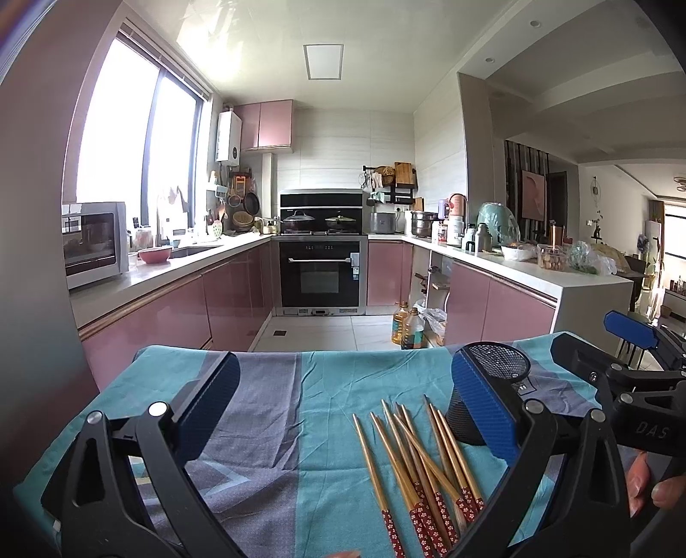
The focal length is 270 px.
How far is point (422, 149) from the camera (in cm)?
247.5
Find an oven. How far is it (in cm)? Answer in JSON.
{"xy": [320, 274], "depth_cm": 242.1}
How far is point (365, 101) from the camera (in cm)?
238.5
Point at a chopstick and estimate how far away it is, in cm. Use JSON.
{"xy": [382, 502], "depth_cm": 16.8}
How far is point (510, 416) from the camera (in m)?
0.063
